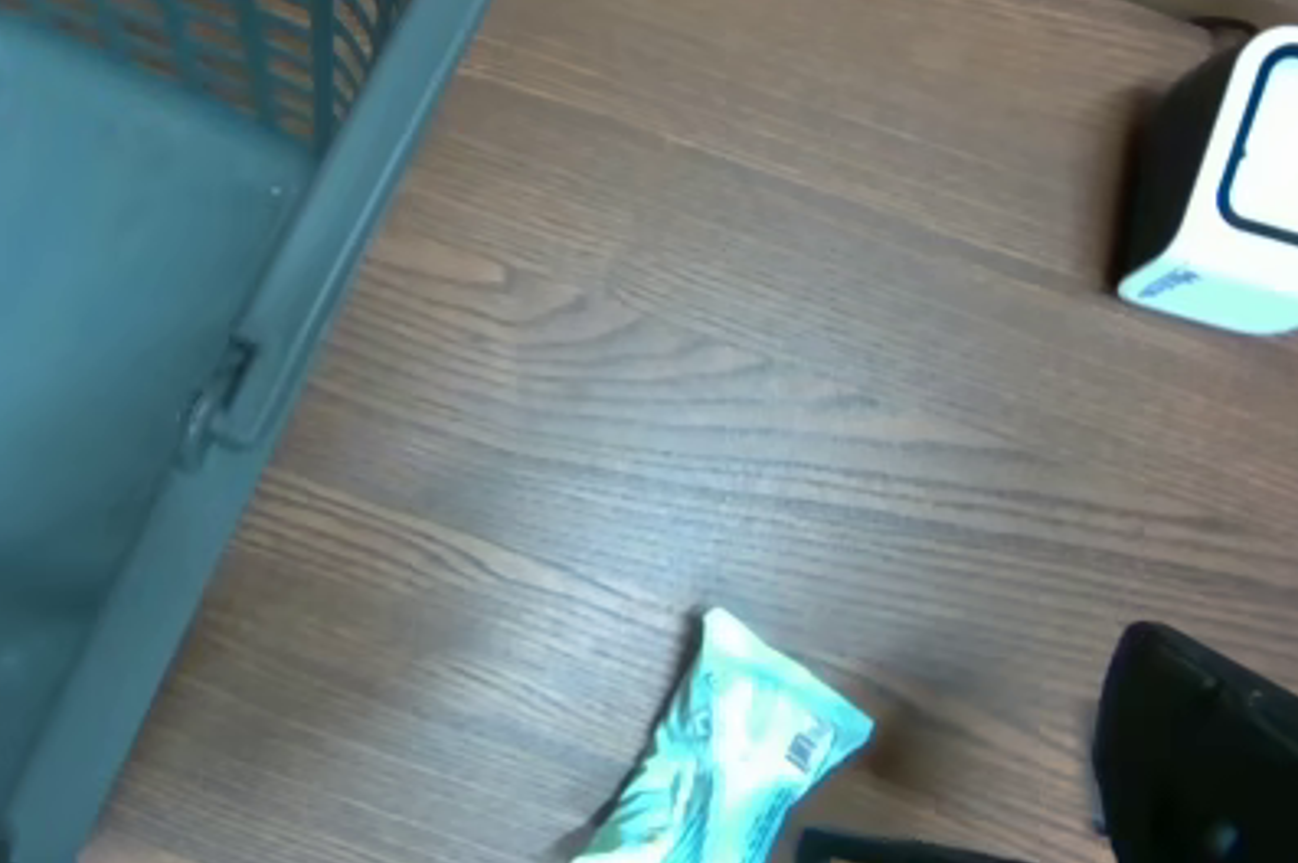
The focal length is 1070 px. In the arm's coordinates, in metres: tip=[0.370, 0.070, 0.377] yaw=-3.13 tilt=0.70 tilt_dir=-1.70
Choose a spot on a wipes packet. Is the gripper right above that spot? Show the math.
Wipes packet: at (760, 727)
Going straight down, the gripper lands at: (417, 592)
Gap right in the picture ≈ 0.142 m
Gap up in the picture ≈ -0.053 m
Picture right, in the arm's axes = (cos(yaw), sin(yaw)) = (cos(-3.13), sin(-3.13)) = (-1.000, -0.012)
Picture up, in the arm's axes = (-sin(yaw), cos(yaw)) = (0.012, -1.000)
Move = gap right × picture right + gap up × picture up = 0.142 × (-1.000, -0.012) + (-0.053) × (0.012, -1.000) = (-0.143, 0.051) m
Target = tip + move = (0.370, 0.070) + (-0.143, 0.051) = (0.227, 0.121) m
Length of the move = √((-0.143)² + 0.051²) = 0.152 m
Lined up (within 0.02 m)? 0.152 ≥ 0.02, so no
